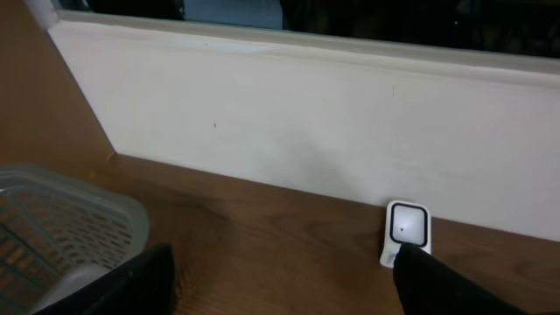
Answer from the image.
the spot at pixel [500, 172] depth (from camera) ... 0.552 m.
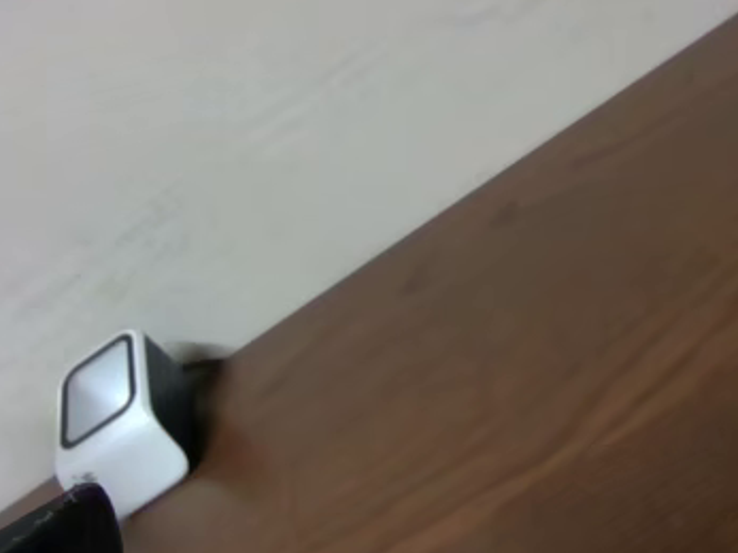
the spot at pixel [328, 124] depth (from camera) ... 0.578 m.
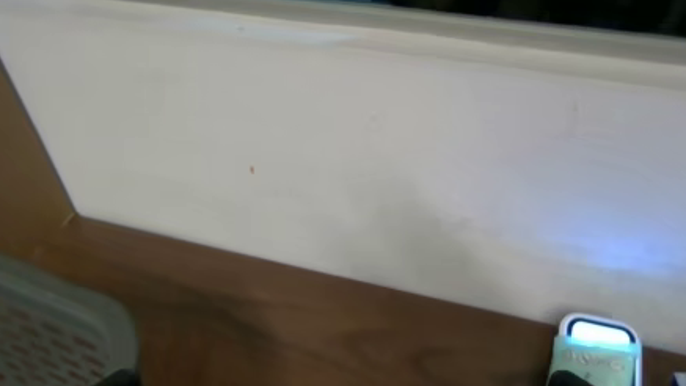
the spot at pixel [319, 22] depth (from camera) ... 0.524 m.
